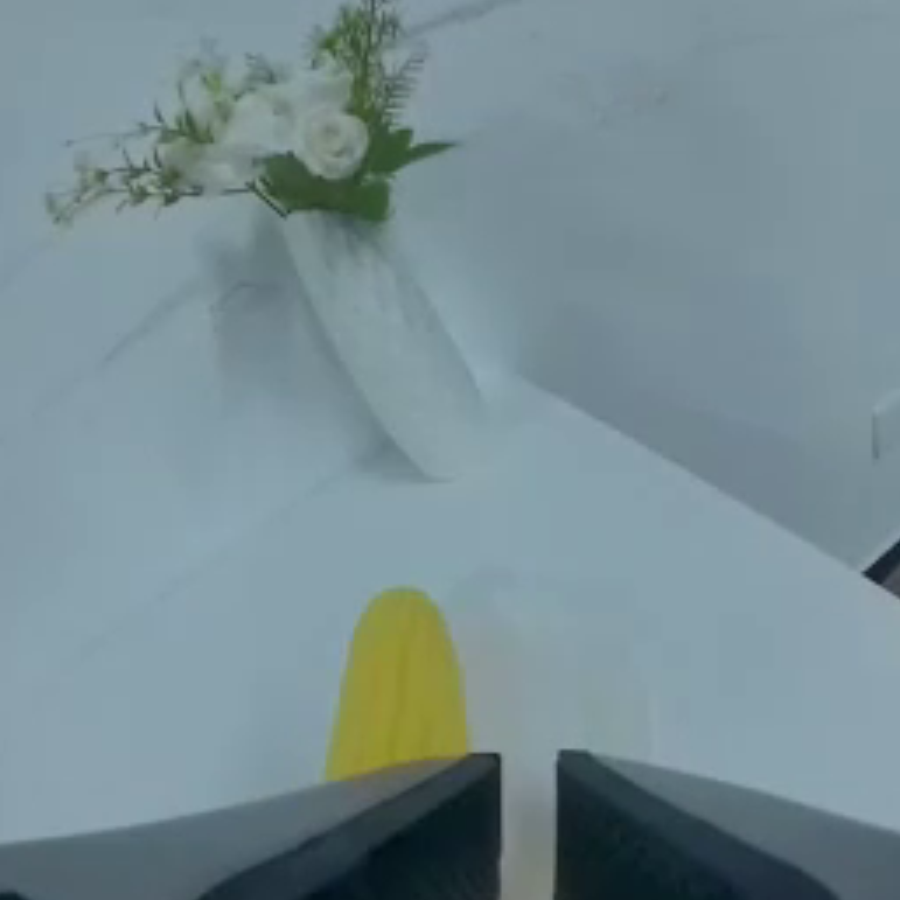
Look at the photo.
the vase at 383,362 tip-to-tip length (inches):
7.9
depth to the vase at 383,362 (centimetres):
34.9
